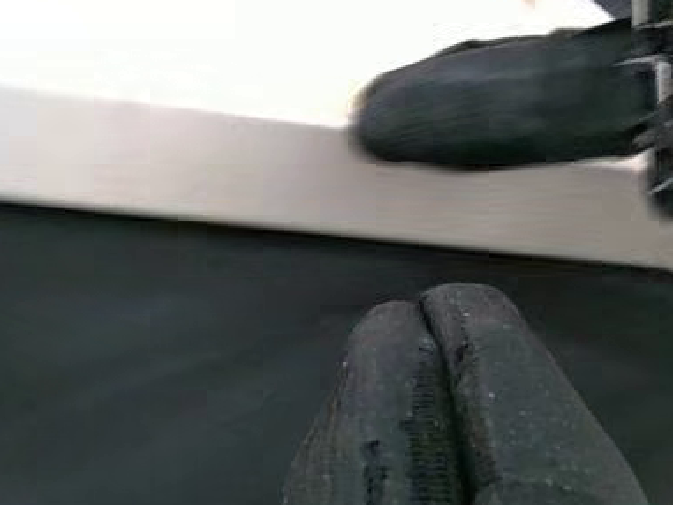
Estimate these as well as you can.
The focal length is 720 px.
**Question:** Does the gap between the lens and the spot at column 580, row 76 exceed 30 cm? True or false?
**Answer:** false

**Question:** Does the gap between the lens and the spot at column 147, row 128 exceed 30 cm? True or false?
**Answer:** false

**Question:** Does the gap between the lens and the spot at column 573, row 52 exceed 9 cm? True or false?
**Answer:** true

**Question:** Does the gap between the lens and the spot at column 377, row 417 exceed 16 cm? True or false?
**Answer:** false

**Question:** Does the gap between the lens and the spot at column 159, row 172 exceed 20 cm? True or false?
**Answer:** false

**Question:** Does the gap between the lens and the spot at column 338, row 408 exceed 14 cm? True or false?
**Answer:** false

